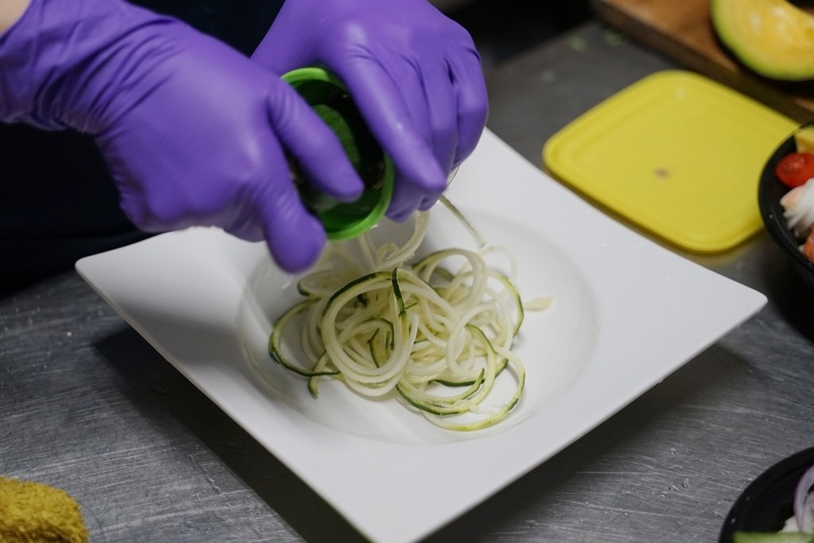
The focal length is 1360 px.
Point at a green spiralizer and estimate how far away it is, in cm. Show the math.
Pixel: (356, 149)
Edge pixels: (318, 67), (362, 233)
Apparent span = sqrt((362 - 318)**2 + (233 - 67)**2) = 172 px
Real span ~ 7.2 cm
Depth = focal length * real span / apparent span = 1360 * 7.2 / 172 = 56.9 cm
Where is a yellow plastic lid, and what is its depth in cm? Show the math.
Pixel: (672, 158)
Edge pixels: (545, 143), (763, 165)
Apparent span = sqrt((763 - 545)**2 + (165 - 143)**2) = 219 px
Real span ~ 12.3 cm
Depth = focal length * real span / apparent span = 1360 * 12.3 / 219 = 76.4 cm
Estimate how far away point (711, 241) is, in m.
0.708
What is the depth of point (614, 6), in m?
0.855
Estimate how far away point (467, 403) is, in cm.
61.2
